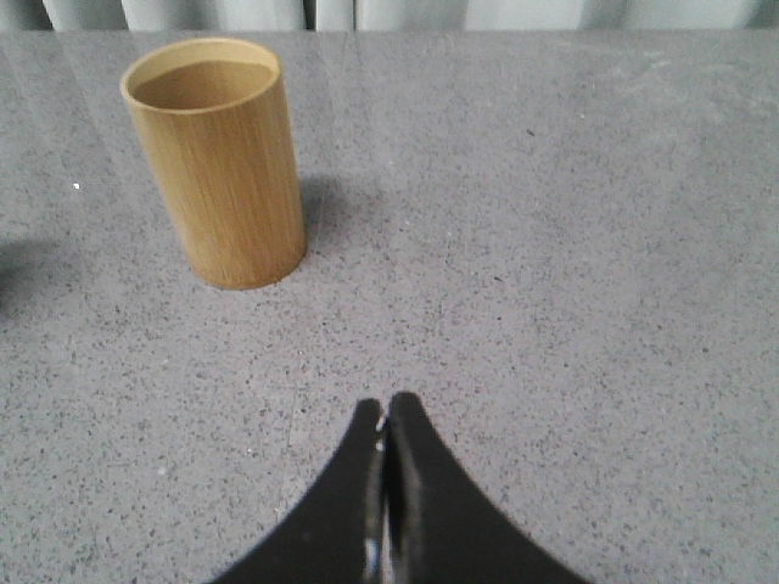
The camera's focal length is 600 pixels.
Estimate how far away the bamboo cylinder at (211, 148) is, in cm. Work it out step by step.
Physical size ≈ 14.6 cm
Edge pixels: (195, 39), (232, 287)
Size in the image = √((232 − 195)² + (287 − 39)²) = 251 px
Depth = focal length × physical size / size in the image = 600 × 14.6 / 251 = 34.9 cm
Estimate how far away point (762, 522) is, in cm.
28.1
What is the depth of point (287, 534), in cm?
7.0
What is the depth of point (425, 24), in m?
0.661
